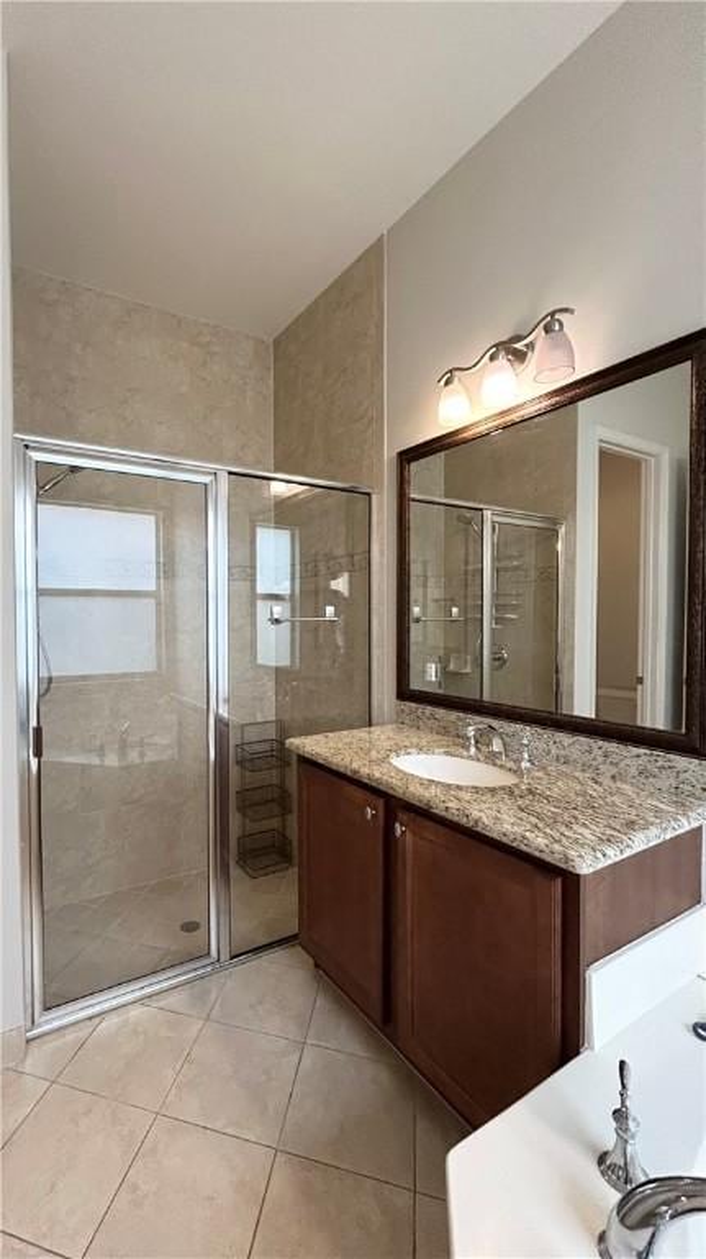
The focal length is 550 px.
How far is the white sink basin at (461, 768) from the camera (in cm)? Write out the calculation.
Endpoints: (390, 759), (517, 780)
True size ≈ 40.1 cm
Apparent size = √((517 - 390)² + (780 - 759)²) = 129 px
Distance from the camera = focal length · true size / apparent size = 550 · 40.1 / 129 = 171.0 cm
